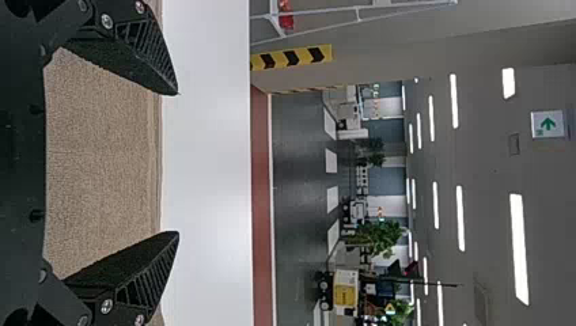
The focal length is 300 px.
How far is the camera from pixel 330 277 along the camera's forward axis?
5521 millimetres

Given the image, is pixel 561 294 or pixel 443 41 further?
pixel 561 294

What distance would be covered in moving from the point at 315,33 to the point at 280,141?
186.1 cm

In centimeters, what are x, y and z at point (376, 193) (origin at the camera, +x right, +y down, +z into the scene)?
(272.3, 102.5, 950.0)

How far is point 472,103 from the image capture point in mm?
5000

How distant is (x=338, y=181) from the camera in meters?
8.665

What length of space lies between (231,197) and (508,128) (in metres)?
4.184

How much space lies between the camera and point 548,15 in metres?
1.751

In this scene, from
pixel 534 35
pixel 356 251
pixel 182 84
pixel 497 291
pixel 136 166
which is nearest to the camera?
pixel 136 166

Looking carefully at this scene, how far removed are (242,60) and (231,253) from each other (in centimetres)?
39.5

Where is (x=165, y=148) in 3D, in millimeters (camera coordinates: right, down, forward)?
(-172, -18, 397)

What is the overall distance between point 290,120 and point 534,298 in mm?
3554

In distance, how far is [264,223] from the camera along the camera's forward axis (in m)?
3.219

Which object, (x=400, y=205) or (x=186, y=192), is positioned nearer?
(x=186, y=192)

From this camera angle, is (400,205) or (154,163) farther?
(400,205)

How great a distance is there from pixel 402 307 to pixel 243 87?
382.72 inches

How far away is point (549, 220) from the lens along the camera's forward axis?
283.8 centimetres

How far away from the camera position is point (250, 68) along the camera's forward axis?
7.701 feet

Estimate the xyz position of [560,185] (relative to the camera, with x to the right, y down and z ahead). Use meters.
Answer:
(2.441, 0.216, 2.665)

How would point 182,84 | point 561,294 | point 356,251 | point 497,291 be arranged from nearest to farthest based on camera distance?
point 182,84
point 561,294
point 497,291
point 356,251

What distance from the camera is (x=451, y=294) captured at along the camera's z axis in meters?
6.651

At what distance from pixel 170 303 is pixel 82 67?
30.5 cm

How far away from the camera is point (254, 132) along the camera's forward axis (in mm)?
3007
